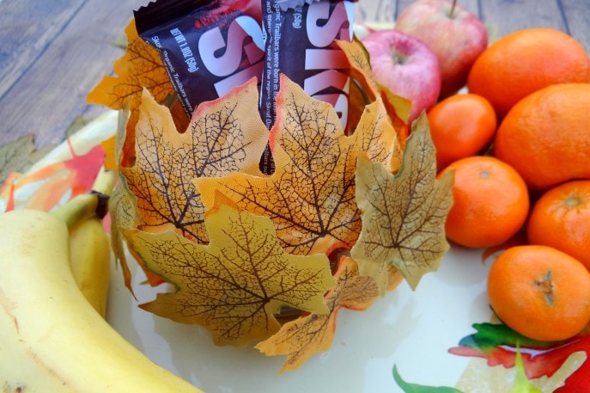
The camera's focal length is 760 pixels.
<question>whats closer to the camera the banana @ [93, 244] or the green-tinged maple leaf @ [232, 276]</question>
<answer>The green-tinged maple leaf.</answer>
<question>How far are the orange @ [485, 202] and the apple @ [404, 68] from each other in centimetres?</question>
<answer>11.9 centimetres.</answer>
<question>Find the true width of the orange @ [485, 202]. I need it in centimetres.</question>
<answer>5.2 centimetres.</answer>
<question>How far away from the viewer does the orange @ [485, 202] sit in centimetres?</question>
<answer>42.3 centimetres.</answer>
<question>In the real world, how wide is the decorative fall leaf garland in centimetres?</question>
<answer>14.9 centimetres.</answer>
